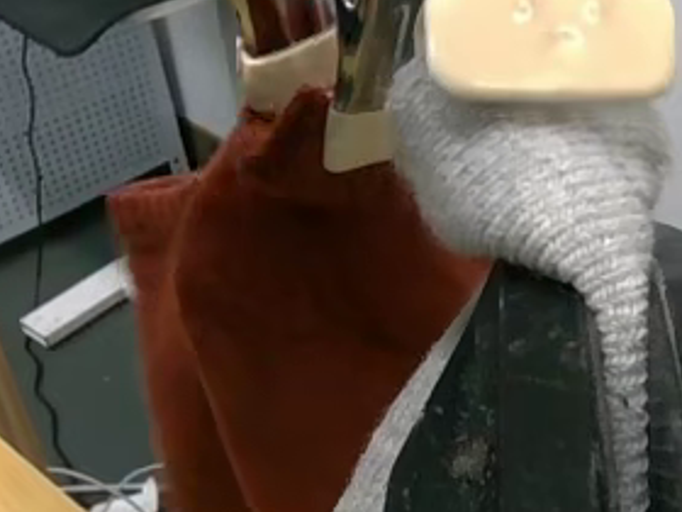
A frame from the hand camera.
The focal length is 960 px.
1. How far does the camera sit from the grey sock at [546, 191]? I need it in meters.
About 0.074 m.
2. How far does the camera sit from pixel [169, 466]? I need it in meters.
About 0.211 m.
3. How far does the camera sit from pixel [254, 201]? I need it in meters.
About 0.149 m.
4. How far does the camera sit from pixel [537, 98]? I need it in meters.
About 0.075 m.
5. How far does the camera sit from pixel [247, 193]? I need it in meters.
About 0.149 m.
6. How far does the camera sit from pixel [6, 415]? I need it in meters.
About 0.500 m.
